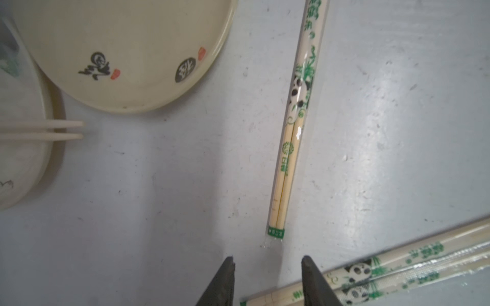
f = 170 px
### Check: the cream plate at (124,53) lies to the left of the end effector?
yes

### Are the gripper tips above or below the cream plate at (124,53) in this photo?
below

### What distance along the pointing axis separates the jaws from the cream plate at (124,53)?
0.078 m

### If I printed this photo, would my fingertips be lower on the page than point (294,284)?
no

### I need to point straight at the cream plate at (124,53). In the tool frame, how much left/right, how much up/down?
left: 0.095 m / up: 0.099 m

